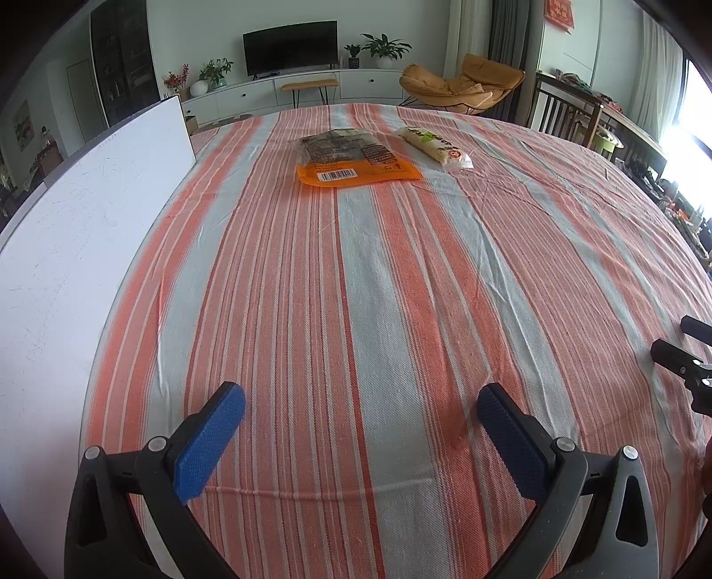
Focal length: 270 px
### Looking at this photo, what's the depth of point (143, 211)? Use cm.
17.6

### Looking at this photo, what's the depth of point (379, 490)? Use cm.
8.8

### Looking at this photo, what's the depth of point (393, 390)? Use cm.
11.3

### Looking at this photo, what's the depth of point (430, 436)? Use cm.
10.1

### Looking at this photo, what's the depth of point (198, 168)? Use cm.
25.6

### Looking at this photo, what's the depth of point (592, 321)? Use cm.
13.2

